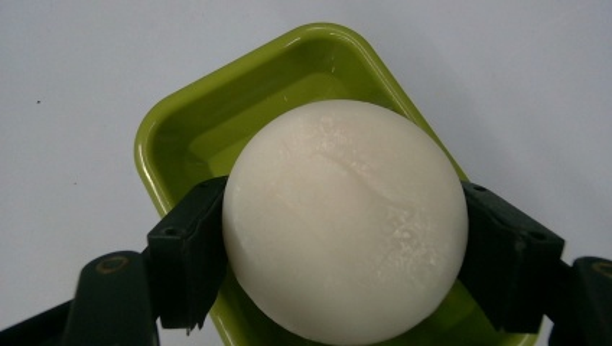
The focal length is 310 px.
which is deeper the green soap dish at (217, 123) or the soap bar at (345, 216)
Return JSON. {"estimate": "green soap dish"}
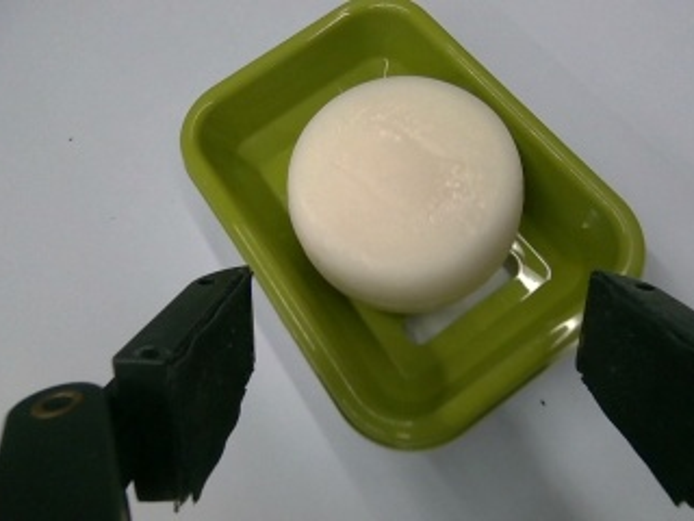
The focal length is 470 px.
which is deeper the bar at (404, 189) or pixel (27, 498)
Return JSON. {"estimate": "bar at (404, 189)"}
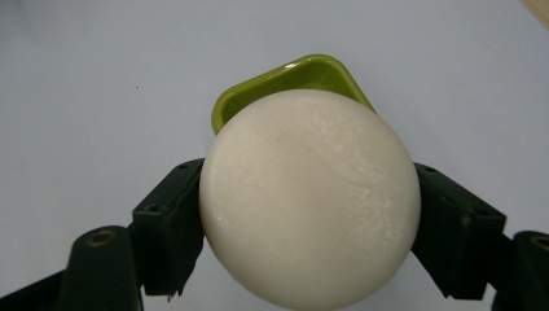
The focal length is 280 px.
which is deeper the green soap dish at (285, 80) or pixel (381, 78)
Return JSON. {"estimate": "pixel (381, 78)"}
